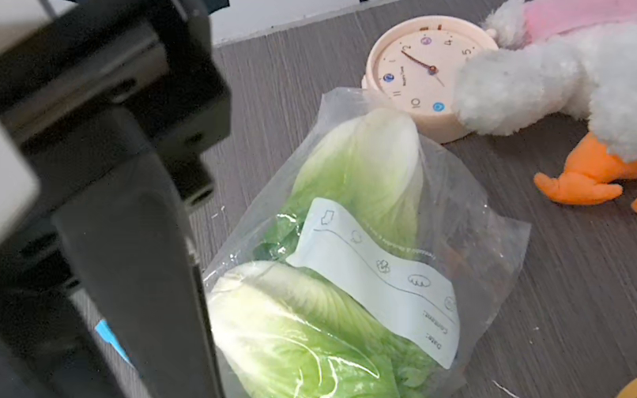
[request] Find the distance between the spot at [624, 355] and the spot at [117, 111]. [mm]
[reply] Around 444 millimetres, point to point.
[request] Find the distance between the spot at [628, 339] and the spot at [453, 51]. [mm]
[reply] Around 287 millimetres, point to point.
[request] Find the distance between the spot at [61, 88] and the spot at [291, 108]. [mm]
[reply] Around 492 millimetres, point to point.
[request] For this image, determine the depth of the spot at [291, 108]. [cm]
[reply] It's roughly 58.3 centimetres from the lens.
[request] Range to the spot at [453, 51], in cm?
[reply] Roughly 56.6 centimetres.
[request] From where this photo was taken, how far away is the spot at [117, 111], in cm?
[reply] 10.1 centimetres.
